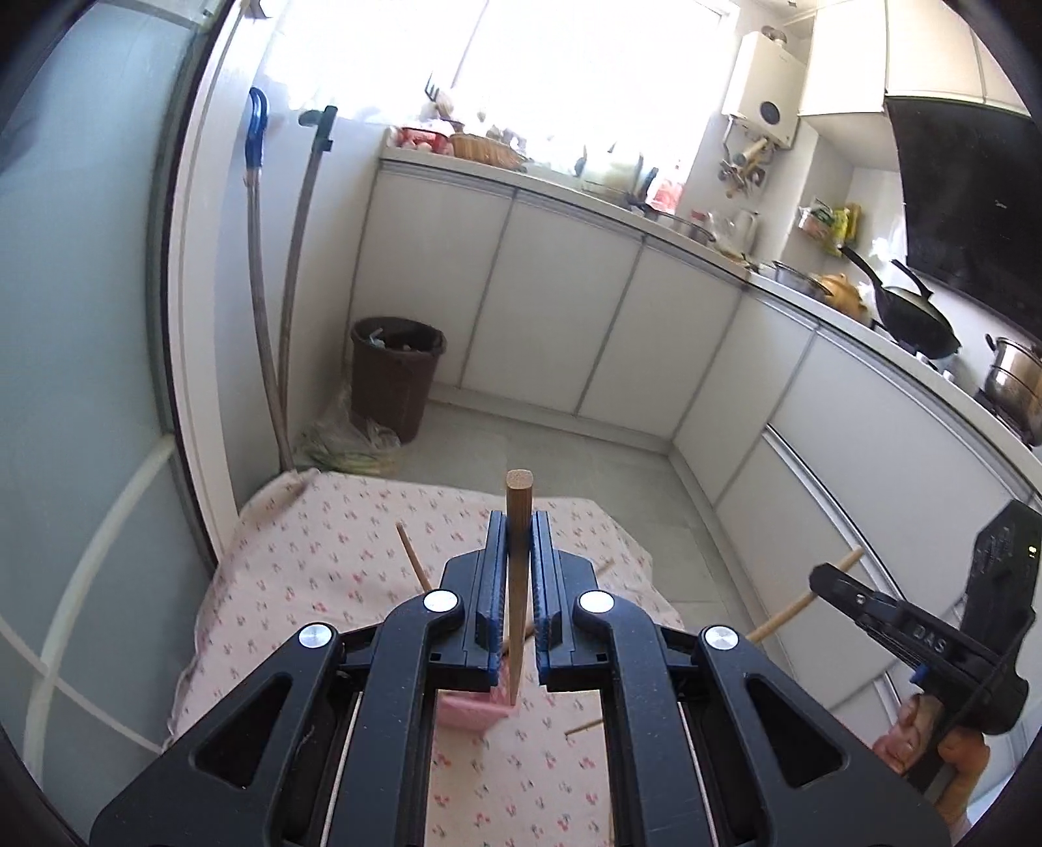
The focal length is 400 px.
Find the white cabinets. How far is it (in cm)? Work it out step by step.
Pixel: (554, 313)
Edge pixels: (487, 291), (609, 329)
Apparent span = √((609 - 487)² + (329 - 291)²) = 128 px
Real span ≈ 39.6 cm
Distance = focal length · real span / apparent span = 400 · 39.6 / 128 = 123.8 cm
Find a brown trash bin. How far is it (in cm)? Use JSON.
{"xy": [395, 374], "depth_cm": 96.1}
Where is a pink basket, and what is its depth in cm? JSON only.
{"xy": [471, 706], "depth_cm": 26.7}
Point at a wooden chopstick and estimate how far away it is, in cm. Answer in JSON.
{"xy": [519, 574], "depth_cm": 11.9}
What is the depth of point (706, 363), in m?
1.300
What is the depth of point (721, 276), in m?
1.140
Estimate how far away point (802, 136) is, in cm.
109.1
